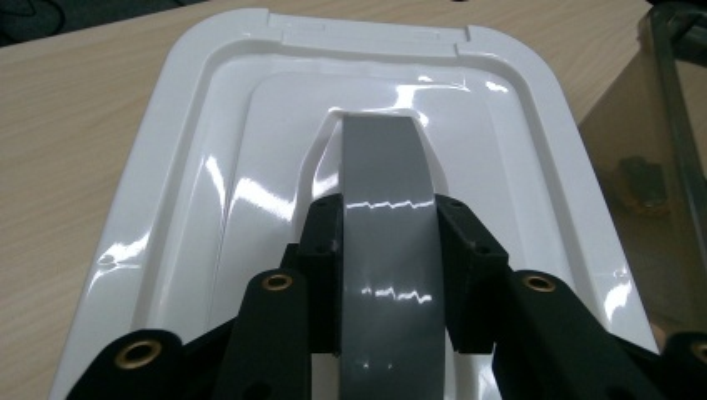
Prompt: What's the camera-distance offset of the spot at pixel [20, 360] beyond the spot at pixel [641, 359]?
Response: Approximately 13.3 cm.

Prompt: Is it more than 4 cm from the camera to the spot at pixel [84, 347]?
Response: yes

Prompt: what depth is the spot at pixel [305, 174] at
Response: Roughly 12.7 cm.

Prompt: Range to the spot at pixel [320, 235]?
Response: Maybe 8.0 cm.

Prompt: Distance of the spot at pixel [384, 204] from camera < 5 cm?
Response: no

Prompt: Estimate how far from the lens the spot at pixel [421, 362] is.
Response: It's 7.5 cm away.

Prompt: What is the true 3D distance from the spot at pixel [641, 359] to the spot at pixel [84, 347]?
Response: Roughly 11.4 cm in a straight line.

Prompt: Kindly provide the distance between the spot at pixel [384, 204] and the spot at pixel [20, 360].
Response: Best guess: 23.0 cm.

